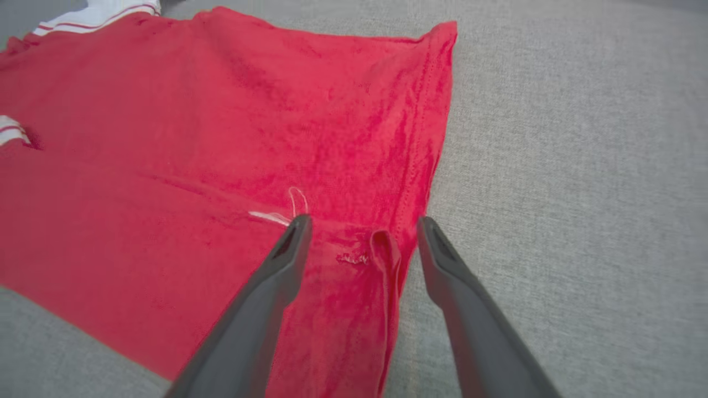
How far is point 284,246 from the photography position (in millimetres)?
89

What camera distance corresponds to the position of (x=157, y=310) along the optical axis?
13.9 centimetres

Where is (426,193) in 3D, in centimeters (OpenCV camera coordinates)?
(3.9, -0.3, 14.2)

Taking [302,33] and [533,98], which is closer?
[533,98]

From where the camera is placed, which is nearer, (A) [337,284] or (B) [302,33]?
(A) [337,284]

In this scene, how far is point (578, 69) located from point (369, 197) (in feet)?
0.557

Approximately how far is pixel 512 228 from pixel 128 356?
8.12 inches

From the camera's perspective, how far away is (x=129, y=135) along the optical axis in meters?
0.187

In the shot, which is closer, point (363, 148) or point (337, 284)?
point (337, 284)

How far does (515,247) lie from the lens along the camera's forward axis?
131 mm

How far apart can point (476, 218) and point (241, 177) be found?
5.23 inches

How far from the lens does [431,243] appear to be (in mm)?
89

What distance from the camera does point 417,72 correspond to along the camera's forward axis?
170 millimetres

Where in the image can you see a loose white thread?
[267,216]

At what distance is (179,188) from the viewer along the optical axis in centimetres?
16.4

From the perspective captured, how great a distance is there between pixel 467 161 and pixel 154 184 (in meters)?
0.190

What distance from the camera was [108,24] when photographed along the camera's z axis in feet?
0.841

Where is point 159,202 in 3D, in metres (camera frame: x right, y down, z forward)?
(-0.117, 0.003, 0.162)
